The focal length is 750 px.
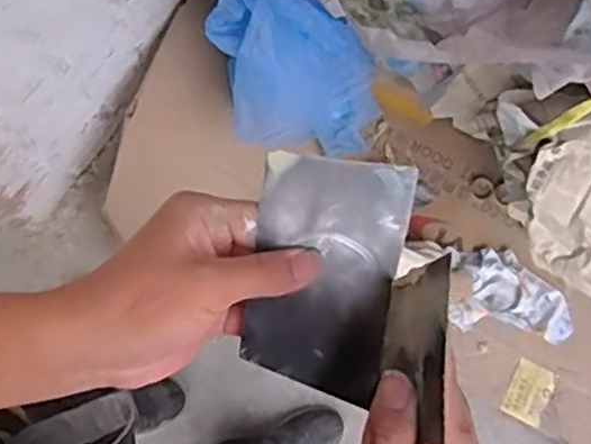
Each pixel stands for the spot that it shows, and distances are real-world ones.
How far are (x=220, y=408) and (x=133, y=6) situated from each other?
2.349ft

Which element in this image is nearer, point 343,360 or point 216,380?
point 343,360

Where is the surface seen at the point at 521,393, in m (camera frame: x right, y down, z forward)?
(0.391, 0.297, 1.310)

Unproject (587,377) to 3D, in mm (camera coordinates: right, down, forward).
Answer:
(501, 266, 1306)

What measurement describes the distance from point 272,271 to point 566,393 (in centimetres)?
109.8

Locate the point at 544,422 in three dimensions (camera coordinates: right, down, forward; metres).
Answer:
(0.433, 0.348, 1.322)

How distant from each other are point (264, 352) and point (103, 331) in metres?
0.088

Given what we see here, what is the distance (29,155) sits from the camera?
1155 mm

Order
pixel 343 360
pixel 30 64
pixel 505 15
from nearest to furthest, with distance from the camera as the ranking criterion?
pixel 343 360 < pixel 505 15 < pixel 30 64

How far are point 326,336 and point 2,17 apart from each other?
0.688 m

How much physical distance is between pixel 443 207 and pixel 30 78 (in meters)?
0.733

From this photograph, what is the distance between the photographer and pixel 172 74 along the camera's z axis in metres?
1.264

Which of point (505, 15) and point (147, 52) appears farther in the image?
point (147, 52)

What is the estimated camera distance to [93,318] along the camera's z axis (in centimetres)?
33.5

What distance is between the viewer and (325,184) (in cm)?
37.3

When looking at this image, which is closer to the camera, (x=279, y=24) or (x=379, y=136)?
(x=279, y=24)

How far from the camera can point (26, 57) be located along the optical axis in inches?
38.57

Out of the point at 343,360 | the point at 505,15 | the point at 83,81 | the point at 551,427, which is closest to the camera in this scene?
the point at 343,360

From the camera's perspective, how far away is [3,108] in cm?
101.5

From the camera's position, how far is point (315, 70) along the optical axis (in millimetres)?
1141

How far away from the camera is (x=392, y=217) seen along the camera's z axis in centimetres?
37.5

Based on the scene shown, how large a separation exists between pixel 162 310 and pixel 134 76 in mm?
1002

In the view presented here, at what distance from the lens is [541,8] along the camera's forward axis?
68.4cm
